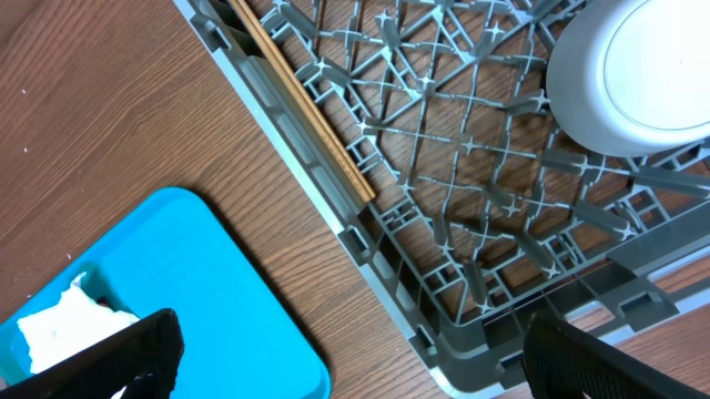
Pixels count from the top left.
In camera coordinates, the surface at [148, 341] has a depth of 8.0 centimeters.
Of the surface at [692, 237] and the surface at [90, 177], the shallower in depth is the surface at [692, 237].
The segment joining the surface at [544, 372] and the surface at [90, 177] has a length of 49.3 centimeters.
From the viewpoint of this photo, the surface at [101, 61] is 38.9 centimeters away.
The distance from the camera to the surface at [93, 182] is 42.2 centimeters.
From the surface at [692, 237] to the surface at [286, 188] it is 34.6 centimeters.
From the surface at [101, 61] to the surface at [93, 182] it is 13.8 centimeters.
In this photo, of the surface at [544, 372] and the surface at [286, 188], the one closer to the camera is the surface at [544, 372].
